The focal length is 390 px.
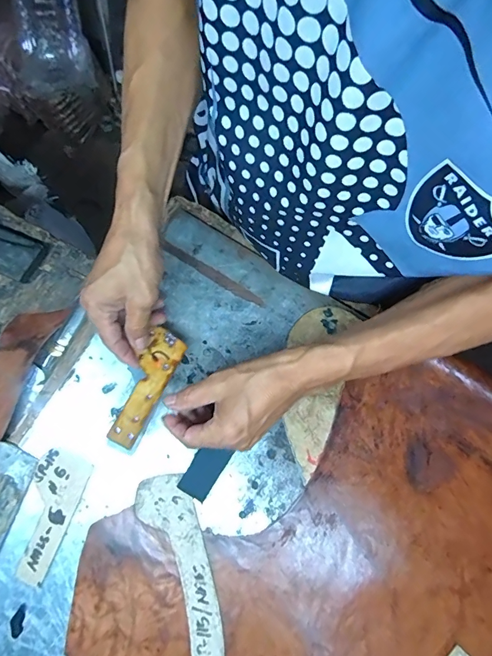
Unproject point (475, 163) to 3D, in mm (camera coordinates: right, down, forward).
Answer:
(123, -88, 209)

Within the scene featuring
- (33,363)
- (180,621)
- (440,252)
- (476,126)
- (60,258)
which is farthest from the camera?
(60,258)

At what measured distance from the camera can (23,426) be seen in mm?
417

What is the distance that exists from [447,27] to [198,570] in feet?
1.48

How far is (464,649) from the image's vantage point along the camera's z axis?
384 mm

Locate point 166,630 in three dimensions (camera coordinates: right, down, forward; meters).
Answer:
(-0.076, 0.292, 0.377)

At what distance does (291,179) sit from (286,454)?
10.93 inches

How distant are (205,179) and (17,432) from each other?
391 millimetres

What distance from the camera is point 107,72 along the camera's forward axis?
1.41 meters

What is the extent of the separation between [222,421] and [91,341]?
0.628ft

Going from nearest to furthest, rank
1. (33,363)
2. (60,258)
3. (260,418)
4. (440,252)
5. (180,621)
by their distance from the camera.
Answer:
(440,252) < (260,418) < (180,621) < (33,363) < (60,258)

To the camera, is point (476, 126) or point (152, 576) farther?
point (152, 576)

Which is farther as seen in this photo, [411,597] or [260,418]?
[411,597]

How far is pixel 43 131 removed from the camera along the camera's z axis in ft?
4.79

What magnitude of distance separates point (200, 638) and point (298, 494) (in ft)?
0.53

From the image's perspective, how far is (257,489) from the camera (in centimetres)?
41.2

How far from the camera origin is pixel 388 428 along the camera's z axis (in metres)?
0.43

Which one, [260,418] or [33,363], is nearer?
[260,418]

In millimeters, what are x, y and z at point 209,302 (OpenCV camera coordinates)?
(-41, -29, 446)

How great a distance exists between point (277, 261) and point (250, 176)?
0.318 feet

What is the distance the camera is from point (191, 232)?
456 millimetres

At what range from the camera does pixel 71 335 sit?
1.446ft

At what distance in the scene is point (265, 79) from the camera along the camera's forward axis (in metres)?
0.26
